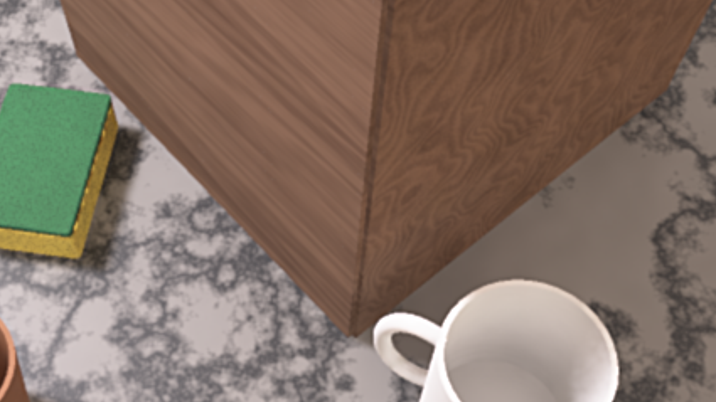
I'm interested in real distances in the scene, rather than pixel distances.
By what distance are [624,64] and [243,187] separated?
0.242 m

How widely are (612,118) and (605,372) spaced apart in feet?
0.746

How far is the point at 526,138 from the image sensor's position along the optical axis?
605 millimetres

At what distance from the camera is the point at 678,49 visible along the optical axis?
70.2 cm

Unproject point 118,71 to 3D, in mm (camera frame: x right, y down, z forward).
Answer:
(-163, -89, 690)

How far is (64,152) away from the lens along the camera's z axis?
2.176ft

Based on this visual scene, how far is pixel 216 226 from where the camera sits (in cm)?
68.0

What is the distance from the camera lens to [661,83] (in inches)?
28.82

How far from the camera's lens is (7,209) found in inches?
25.13

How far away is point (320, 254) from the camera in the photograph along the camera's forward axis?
0.591 metres

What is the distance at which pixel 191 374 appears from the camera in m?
0.623

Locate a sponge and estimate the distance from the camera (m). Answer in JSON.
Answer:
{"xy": [42, 170], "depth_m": 0.655}

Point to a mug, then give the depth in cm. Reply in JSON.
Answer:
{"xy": [507, 382], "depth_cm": 62.7}

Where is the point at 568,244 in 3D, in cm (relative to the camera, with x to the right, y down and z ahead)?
(13.8, 3.0, 68.5)
